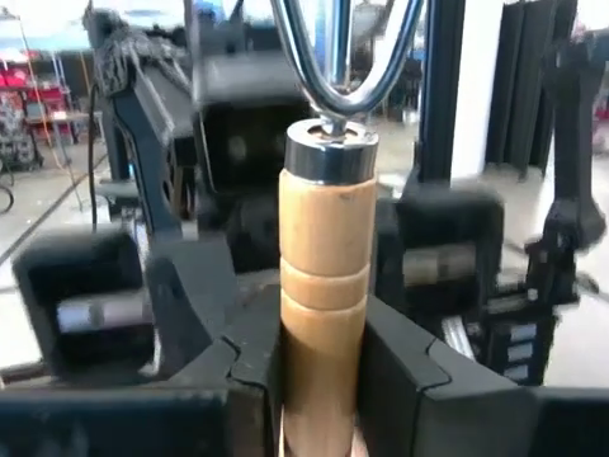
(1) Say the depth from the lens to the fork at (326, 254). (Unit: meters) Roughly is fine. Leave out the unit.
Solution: 0.07
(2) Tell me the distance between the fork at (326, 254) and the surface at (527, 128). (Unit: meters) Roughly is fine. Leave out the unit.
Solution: 4.66
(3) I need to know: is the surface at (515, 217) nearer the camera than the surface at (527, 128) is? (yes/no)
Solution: Yes.
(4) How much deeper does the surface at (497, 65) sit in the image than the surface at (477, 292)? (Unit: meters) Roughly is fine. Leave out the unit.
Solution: 3.95
